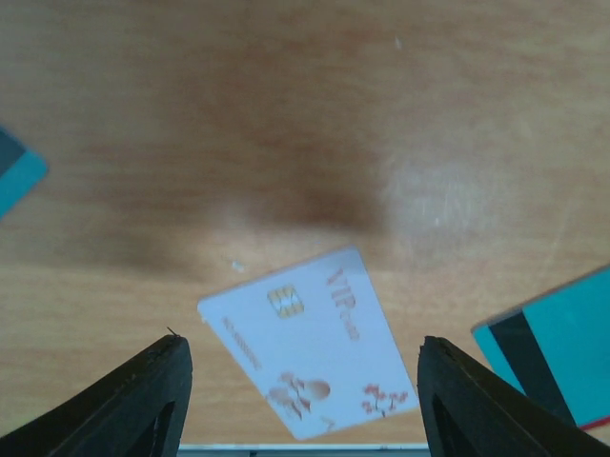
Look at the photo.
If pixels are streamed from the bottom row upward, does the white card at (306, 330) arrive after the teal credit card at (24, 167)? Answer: no
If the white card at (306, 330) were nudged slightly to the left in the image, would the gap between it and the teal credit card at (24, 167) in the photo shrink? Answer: yes
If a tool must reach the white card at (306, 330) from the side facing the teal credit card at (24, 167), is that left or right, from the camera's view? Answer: left
